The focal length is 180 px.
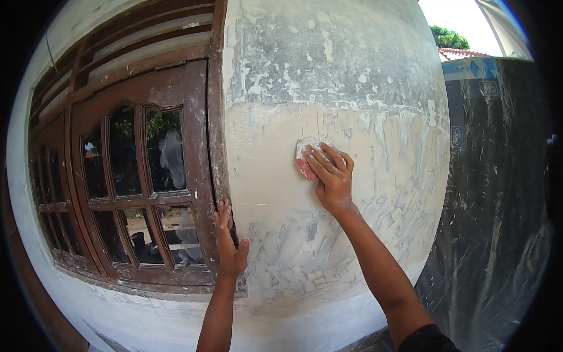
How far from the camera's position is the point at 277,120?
369 millimetres

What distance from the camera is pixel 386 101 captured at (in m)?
0.42

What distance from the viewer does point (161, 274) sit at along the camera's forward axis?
400mm

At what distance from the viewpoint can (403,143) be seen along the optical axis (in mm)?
464

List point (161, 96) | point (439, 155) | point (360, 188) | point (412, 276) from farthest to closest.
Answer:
point (412, 276), point (439, 155), point (360, 188), point (161, 96)

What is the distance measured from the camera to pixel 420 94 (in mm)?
456

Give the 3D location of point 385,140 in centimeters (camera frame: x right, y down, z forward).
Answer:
(29.4, -10.2, 44.5)

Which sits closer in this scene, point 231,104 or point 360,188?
point 231,104

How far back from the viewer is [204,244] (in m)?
0.42

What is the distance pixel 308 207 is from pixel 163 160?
1.217ft

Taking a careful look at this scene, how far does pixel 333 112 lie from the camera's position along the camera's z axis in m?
0.40

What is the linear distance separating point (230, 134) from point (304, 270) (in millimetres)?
402

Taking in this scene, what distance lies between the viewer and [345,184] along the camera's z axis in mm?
346

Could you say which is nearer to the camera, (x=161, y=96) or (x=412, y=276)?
(x=161, y=96)

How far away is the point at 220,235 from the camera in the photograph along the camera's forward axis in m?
0.36

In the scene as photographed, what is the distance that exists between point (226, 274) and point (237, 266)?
0.129ft

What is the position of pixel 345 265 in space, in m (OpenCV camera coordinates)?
(0.203, 0.282, 0.495)

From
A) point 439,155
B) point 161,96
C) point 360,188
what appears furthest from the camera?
point 439,155

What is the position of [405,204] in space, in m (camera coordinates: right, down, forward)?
(0.431, 0.095, 0.514)

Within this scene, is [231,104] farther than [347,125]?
No

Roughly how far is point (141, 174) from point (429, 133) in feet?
3.02

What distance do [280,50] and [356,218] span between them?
400 mm

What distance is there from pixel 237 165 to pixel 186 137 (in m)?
0.14
